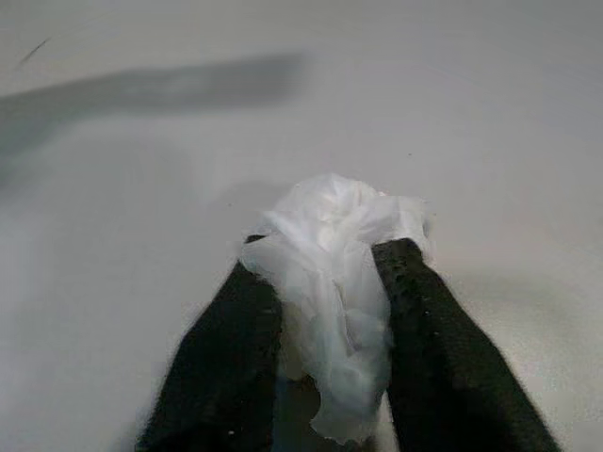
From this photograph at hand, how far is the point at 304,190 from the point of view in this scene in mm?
116

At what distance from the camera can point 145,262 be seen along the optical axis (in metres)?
0.11

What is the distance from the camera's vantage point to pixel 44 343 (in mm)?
102

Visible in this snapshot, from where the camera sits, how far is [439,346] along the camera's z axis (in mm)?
62

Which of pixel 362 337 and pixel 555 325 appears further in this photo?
pixel 555 325

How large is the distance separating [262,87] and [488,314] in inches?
5.07

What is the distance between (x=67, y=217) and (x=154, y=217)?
0.105 feet

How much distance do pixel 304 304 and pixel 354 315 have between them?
1.0 centimetres

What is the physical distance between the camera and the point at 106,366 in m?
0.10

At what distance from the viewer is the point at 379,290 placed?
78 mm

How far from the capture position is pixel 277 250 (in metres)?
0.09

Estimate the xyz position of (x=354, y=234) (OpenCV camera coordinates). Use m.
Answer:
(0.013, 0.003, 0.098)

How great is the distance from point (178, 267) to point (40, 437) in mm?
48

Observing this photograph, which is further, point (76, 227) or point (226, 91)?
point (226, 91)

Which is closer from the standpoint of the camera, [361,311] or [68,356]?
[361,311]

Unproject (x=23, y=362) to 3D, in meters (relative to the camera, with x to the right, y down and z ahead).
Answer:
(-0.073, 0.036, 0.099)

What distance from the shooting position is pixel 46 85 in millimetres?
175

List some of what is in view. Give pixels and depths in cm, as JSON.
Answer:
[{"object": "crumpled white tissue", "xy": [334, 273], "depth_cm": 8.3}, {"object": "bench", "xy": [142, 188], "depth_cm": 13.2}]
